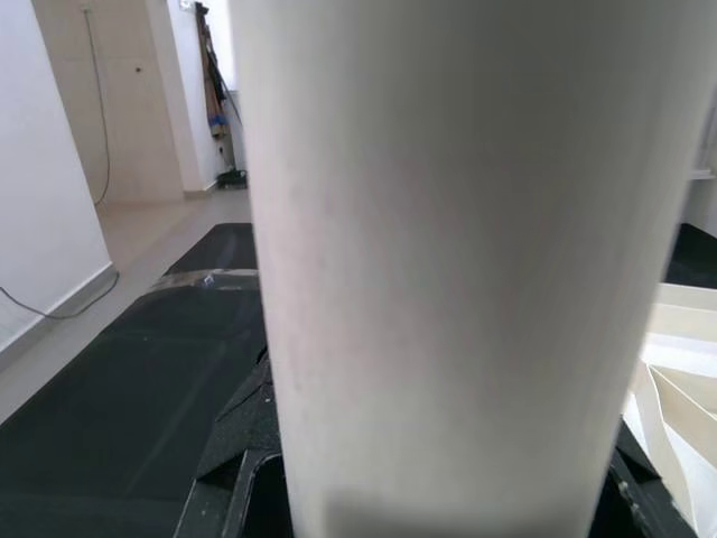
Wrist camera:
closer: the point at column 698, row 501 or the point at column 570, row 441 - The point at column 570, row 441.
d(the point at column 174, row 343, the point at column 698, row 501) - 476 mm.
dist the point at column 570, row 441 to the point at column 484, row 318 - 23 mm.
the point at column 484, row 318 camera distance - 48 mm.
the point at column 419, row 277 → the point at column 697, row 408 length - 417 mm.
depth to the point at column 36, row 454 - 373 mm.
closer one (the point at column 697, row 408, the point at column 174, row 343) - The point at column 697, row 408.
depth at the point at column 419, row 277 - 47 mm.
